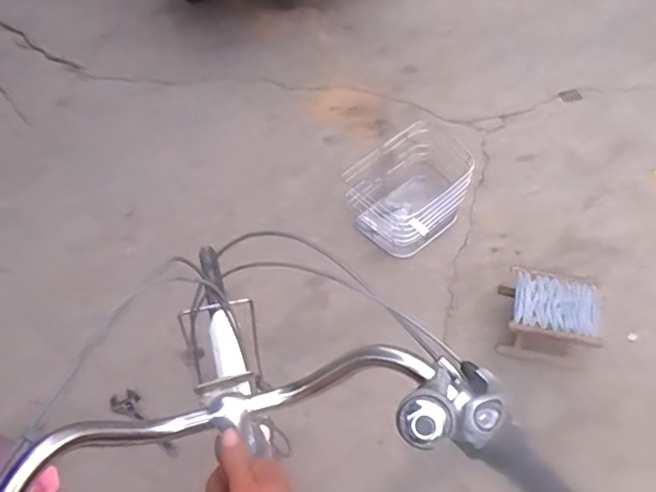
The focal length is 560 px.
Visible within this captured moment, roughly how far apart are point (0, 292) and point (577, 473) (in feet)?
5.456

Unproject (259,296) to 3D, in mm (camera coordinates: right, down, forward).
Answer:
(-196, 146, 1620)

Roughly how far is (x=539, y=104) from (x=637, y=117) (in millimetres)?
345

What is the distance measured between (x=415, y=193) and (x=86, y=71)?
1.432m

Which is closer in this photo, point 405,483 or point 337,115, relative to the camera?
point 405,483

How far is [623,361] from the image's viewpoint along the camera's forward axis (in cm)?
154.8

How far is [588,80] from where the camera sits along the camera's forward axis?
217.2cm

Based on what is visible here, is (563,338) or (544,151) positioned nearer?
(563,338)

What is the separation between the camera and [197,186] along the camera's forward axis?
1882 mm

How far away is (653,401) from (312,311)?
939 millimetres

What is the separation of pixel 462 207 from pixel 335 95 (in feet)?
2.153

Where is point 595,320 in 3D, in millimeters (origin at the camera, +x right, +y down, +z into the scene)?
(704, 196, 1487)

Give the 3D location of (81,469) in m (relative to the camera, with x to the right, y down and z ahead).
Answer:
(-0.611, 0.556, 1.396)

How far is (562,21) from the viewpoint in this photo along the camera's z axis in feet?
7.600

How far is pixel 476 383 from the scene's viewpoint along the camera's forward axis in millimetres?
504

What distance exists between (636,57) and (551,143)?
1.988 ft

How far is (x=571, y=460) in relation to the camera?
53.49 inches

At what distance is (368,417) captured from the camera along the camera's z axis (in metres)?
1.433

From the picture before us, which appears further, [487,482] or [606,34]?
[606,34]

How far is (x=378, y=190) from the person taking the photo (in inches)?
73.06

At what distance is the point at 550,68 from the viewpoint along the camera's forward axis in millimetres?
2192

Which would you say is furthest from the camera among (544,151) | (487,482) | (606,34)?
(606,34)

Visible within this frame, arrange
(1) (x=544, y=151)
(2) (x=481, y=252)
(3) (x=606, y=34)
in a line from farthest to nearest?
(3) (x=606, y=34), (1) (x=544, y=151), (2) (x=481, y=252)
